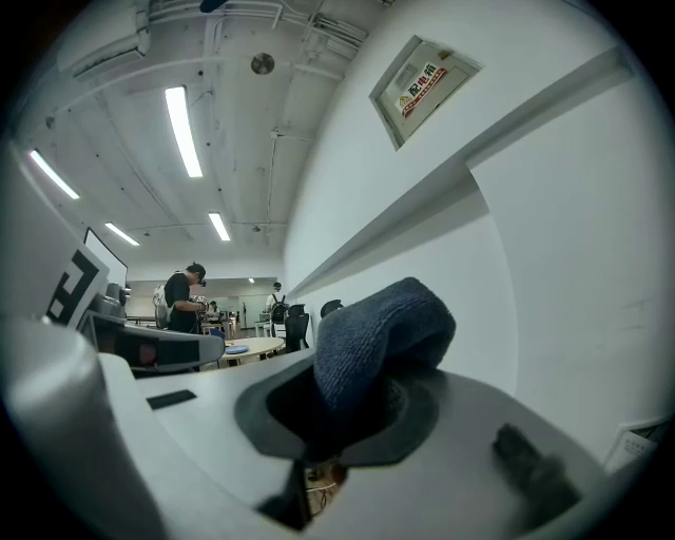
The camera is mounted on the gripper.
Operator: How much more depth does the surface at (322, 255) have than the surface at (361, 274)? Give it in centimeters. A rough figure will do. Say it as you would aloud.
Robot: Twenty-six centimetres
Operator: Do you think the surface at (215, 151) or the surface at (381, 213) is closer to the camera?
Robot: The surface at (381, 213)
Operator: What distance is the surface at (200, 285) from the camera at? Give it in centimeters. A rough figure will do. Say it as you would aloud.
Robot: One hundred sixty-three centimetres
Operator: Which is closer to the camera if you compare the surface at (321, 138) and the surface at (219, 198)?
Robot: The surface at (321, 138)
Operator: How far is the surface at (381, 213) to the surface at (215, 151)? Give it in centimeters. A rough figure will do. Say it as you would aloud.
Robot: Two hundred fifty-eight centimetres
